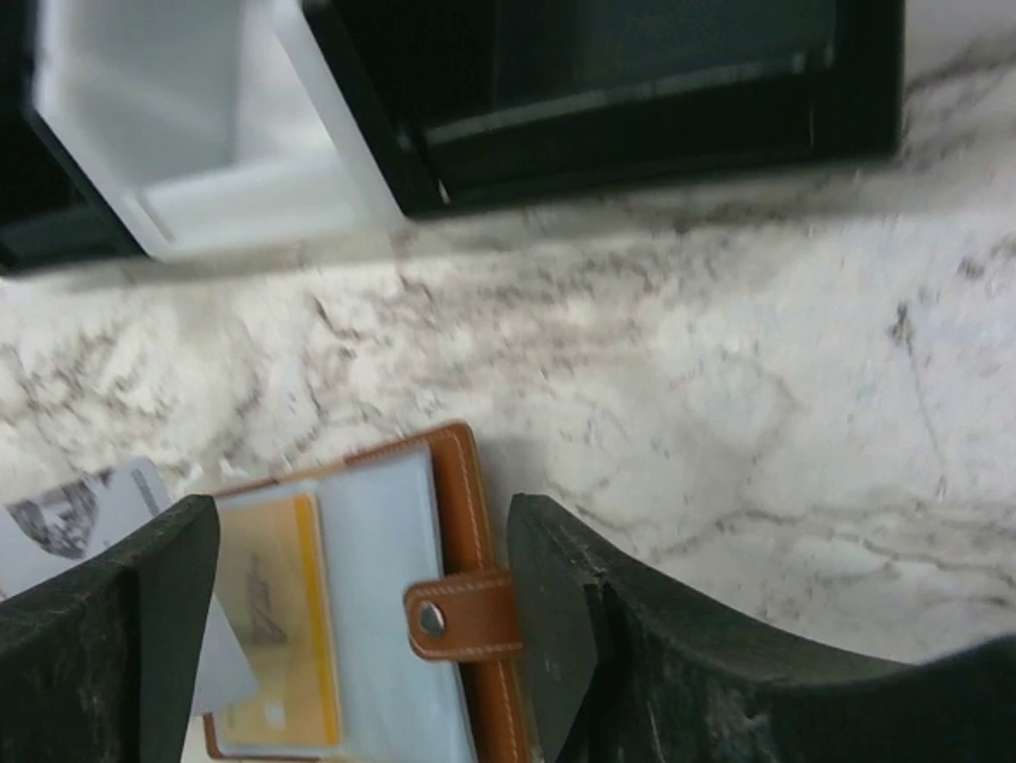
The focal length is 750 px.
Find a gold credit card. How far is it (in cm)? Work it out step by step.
Location: (267, 576)
Opposite edges: (260, 501), (278, 745)
Size in the image = √((278 − 260)² + (745 − 501)²) = 245 px
Real size ≈ 8.6 cm
Distance from the camera = focal length × real size / size in the image = 750 × 8.6 / 245 = 26.3 cm
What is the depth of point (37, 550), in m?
0.212
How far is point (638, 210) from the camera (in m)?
0.207
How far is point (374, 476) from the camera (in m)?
0.231
